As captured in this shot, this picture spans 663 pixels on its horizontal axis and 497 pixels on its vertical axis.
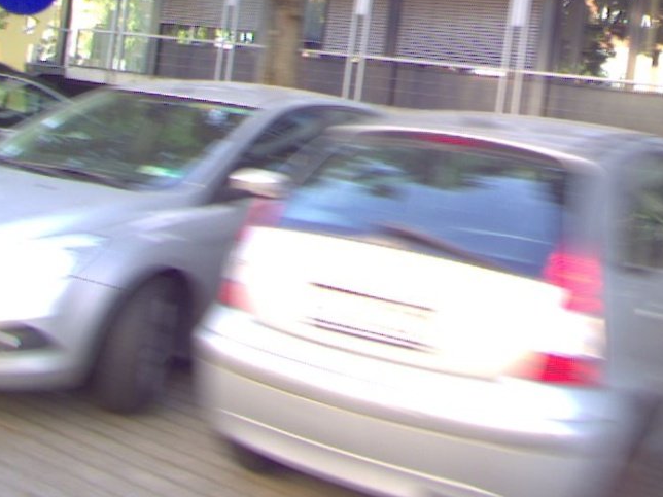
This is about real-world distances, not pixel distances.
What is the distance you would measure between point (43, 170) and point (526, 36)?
14.5m

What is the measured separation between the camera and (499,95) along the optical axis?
61.9 feet

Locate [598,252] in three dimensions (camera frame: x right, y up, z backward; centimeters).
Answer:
(88, -2, -329)

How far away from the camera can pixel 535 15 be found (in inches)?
774

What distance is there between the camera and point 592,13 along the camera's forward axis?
20893mm

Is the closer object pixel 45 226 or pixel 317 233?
pixel 317 233

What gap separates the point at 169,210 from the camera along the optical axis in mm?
4906

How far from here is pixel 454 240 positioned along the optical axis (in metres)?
3.44

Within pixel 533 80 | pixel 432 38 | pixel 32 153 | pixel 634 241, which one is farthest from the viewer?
pixel 432 38

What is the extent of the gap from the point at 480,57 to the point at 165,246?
54.6 ft

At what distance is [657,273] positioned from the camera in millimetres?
3660

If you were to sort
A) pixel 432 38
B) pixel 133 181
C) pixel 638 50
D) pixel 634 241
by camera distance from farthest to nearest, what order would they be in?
pixel 432 38 → pixel 638 50 → pixel 133 181 → pixel 634 241

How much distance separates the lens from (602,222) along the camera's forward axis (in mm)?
3312

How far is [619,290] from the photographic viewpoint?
132 inches

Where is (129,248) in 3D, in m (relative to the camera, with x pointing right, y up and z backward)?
(-0.87, 0.01, -4.64)

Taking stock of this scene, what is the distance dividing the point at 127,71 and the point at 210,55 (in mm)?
3488

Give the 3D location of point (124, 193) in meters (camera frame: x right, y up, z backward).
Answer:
(-0.98, 0.26, -5.08)

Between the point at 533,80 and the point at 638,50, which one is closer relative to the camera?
the point at 638,50

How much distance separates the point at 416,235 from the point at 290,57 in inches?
328

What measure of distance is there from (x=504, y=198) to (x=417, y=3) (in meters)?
18.7

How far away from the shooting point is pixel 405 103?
2176 centimetres

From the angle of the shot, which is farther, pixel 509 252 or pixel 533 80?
pixel 533 80

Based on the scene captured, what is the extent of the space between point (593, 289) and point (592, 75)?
731 inches
